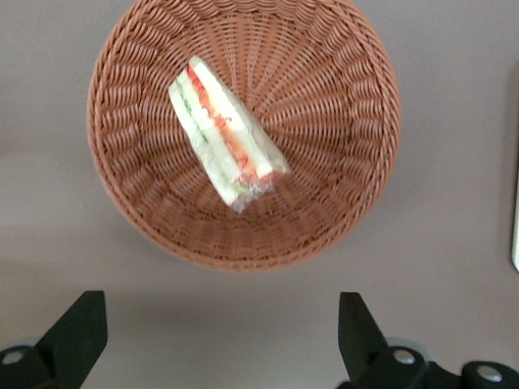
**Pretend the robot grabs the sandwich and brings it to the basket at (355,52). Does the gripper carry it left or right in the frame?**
right

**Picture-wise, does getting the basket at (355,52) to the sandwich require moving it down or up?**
down

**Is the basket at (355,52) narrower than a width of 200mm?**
nope

